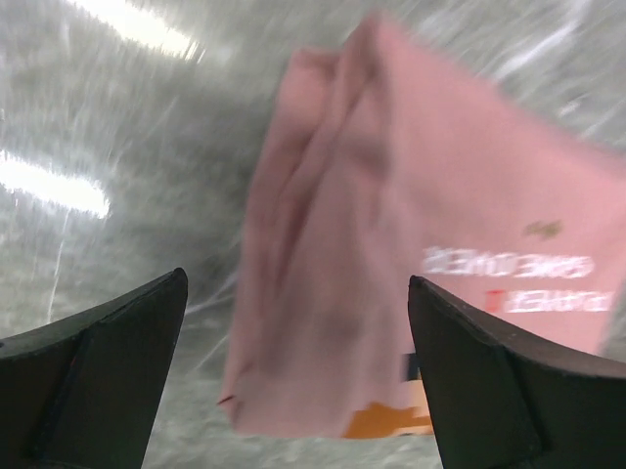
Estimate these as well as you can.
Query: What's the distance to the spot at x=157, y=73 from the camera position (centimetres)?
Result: 15.4 centimetres
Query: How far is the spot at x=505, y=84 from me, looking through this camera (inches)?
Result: 8.2 inches
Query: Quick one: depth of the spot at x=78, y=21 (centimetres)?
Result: 14.1 centimetres
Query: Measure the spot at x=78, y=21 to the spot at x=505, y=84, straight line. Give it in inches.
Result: 8.0 inches
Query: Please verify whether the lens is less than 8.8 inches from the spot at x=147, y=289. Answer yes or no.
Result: Yes
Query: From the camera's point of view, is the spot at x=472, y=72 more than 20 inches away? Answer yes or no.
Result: No
